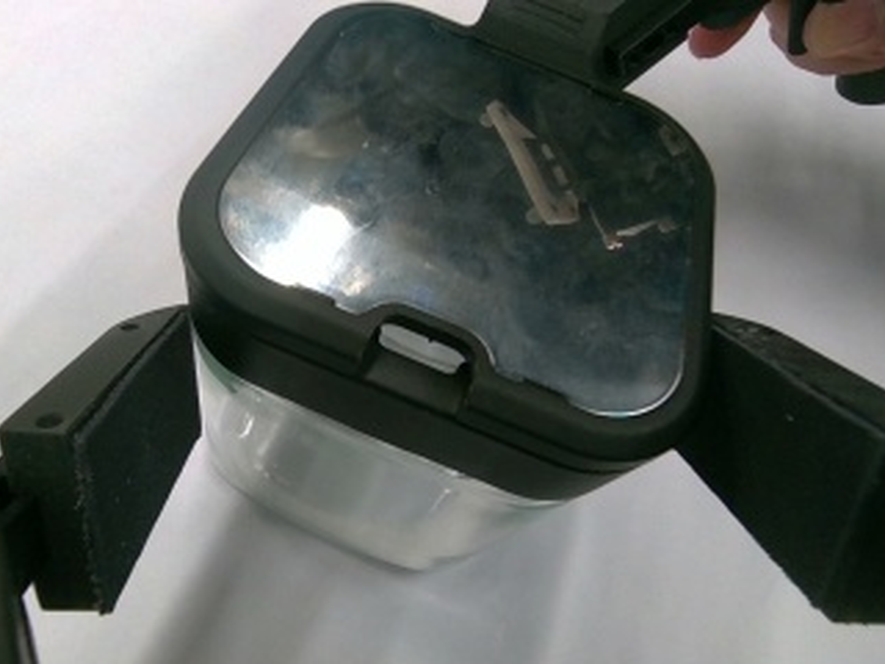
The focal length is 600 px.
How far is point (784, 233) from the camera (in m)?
0.236
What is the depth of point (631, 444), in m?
0.077
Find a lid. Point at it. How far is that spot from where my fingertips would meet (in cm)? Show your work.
Where the fingertips would meet: at (427, 342), depth ≈ 11.2 cm
Lid: at (457, 192), depth ≈ 9.3 cm
Ahead = object depth - fingertip depth = 9.3 - 11.2 = -1.9 cm
Right of the fingertips ≈ 0.3 cm
Down from the fingertips ≈ -2.4 cm
Straight-line distance = √(ahead² + right² + down²) = √((-1.9)² + 0.3² + (-2.4)²) = 3.1 cm
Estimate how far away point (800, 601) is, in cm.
15.6
